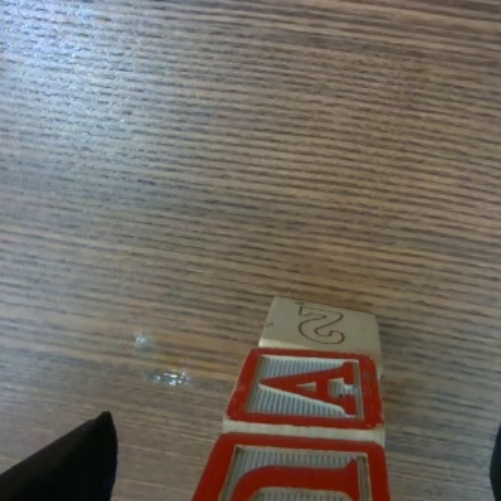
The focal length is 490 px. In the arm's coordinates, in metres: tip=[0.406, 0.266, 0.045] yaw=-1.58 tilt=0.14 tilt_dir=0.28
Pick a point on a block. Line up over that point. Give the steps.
Block: at (287, 486)
Going straight down, the gripper lands at: (304, 445)
Error right in the image ≈ -0.002 m
Error up in the image ≈ 0.005 m (measured in the arm's xy plane; from this camera angle, the point appears below the landing spot)
Image right, in the arm's axes = (cos(yaw), sin(yaw)) = (cos(-1.58), sin(-1.58)) = (-0.009, -1.000)
Image up, in the arm's axes = (-sin(yaw), cos(yaw)) = (1.000, -0.009)
Move = error right · image right + error up · image up = -0.002 · (-0.009, -1.000) + 0.005 · (1.000, -0.009) = (0.005, 0.002) m
Target = tip + move = (0.406, 0.266) + (0.005, 0.002) = (0.411, 0.268) m
Distance to move = √(0.005² + 0.002²) = 0.005 m
Already lined up (within 0.02 m)? 0.005 < 0.02, so yes
